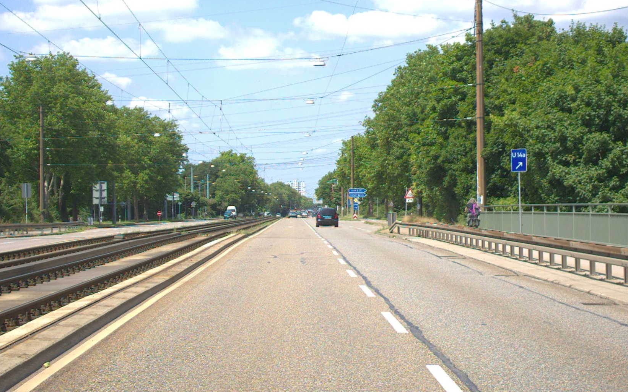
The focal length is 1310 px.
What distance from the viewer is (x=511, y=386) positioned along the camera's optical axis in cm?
1053

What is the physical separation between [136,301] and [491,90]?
5194cm

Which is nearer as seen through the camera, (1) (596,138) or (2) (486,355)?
(2) (486,355)

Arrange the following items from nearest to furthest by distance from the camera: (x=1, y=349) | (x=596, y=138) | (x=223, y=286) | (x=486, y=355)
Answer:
1. (x=1, y=349)
2. (x=486, y=355)
3. (x=223, y=286)
4. (x=596, y=138)

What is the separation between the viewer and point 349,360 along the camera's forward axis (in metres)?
12.2

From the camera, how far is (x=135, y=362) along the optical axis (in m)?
12.0

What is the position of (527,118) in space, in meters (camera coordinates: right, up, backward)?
(9.82, 3.54, -60.40)

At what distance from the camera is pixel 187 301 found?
63.0 feet

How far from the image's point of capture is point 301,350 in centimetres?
1304

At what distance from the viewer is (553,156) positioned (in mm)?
54387

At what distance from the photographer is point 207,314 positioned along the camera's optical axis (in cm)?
1697

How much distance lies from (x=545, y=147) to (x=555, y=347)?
41.1 m

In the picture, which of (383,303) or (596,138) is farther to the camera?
(596,138)

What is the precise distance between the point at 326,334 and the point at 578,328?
3176 mm

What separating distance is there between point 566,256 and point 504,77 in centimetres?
3793

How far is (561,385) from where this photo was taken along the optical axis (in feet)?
34.9

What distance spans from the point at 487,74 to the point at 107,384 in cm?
6775

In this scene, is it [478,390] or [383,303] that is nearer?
[478,390]

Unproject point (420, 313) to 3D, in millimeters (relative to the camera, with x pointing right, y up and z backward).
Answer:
(1428, -1560, -17561)

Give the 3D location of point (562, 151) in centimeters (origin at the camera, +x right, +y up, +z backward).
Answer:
(1048, 185, -5532)

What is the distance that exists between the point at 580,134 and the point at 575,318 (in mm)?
36535

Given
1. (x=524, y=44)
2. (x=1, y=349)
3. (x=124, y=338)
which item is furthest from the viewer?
(x=524, y=44)

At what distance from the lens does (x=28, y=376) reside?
10561 mm
